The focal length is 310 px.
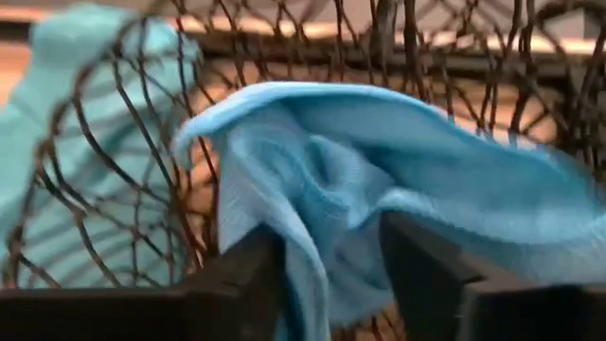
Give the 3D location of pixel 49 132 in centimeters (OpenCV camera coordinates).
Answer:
(-26.1, -4.1, 31.1)

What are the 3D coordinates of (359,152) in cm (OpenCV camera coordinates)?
(1.9, -0.7, 11.3)

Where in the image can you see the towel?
(312, 180)

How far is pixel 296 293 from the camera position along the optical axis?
8.7 cm

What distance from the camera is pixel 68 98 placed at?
31.6cm

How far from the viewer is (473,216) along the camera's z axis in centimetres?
11.2

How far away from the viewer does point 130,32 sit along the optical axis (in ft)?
0.98

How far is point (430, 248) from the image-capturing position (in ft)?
0.25

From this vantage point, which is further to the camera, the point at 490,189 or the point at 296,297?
the point at 490,189

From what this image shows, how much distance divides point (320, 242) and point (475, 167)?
0.205ft

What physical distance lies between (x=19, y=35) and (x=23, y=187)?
0.19 m

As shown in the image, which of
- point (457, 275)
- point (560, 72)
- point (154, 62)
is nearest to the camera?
point (457, 275)

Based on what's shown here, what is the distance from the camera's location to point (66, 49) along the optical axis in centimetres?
31.4

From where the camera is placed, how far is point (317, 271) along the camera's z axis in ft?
0.27

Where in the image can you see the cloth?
(317,256)

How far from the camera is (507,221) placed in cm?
11.0

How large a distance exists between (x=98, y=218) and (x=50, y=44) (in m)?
0.19

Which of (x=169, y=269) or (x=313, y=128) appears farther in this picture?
(x=169, y=269)
